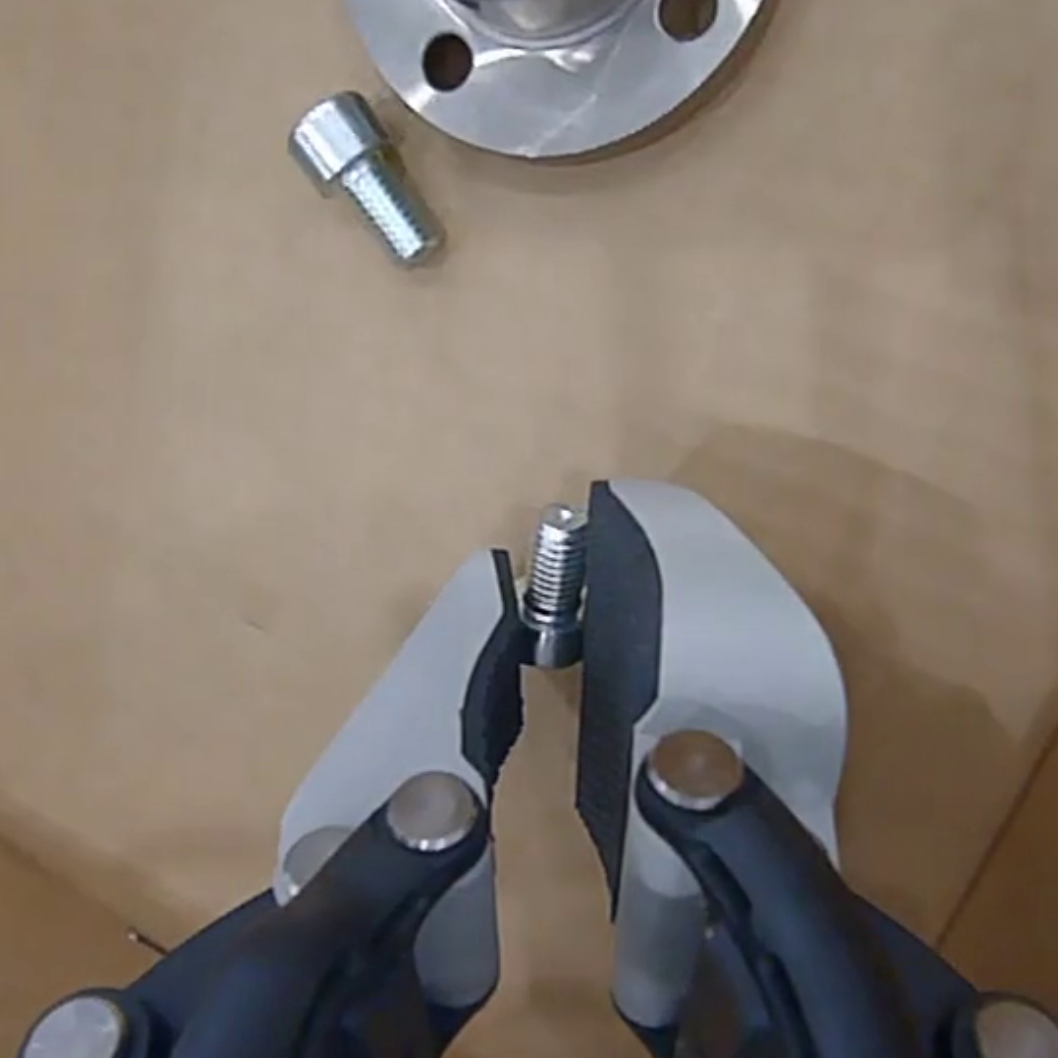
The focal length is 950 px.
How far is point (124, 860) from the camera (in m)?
0.167
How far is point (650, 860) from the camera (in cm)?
8.3
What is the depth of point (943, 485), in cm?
10.8
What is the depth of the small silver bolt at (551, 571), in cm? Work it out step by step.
Physical span ≈ 2.0 cm
Edge pixels: (546, 668), (556, 506)
Span in pixels = √((556 - 546)² + (668 - 506)²) = 162 px
Distance = focal length × physical span / span in pixels = 950 × 2.0 / 162 = 11.7 cm
